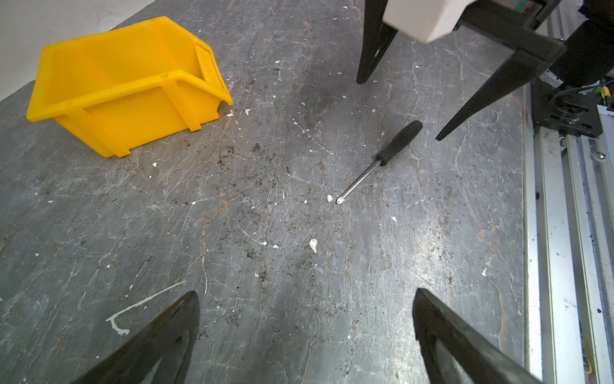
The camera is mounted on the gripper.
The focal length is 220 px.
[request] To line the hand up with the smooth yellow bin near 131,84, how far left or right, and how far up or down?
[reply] Left: 17.9cm, up: 7.5cm
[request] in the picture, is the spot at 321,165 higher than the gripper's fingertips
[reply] Yep
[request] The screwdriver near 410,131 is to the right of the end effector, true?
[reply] Yep
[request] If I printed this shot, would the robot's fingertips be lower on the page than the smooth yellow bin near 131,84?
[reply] Yep
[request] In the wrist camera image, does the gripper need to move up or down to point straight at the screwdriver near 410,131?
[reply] Up
